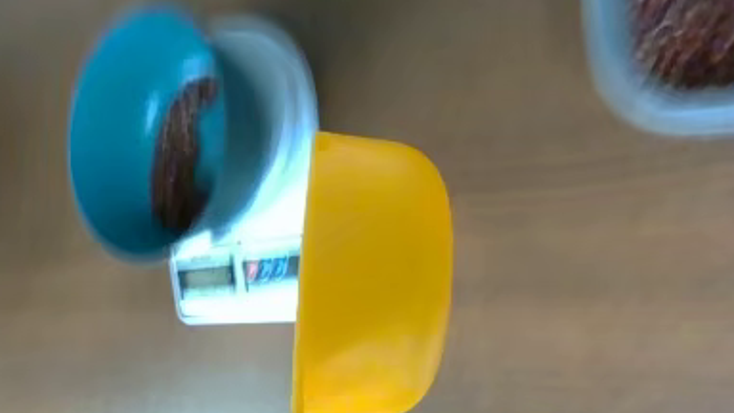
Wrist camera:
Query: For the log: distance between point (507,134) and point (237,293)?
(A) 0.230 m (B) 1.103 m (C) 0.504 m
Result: A
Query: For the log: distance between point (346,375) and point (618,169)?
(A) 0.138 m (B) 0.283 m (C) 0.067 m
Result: B
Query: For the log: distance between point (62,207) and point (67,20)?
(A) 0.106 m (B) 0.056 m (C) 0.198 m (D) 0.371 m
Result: C
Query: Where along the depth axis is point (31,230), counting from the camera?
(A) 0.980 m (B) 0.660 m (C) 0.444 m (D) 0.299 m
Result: B
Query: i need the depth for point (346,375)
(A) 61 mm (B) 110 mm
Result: B
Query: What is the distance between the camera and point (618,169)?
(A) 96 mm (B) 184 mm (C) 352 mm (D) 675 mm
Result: C
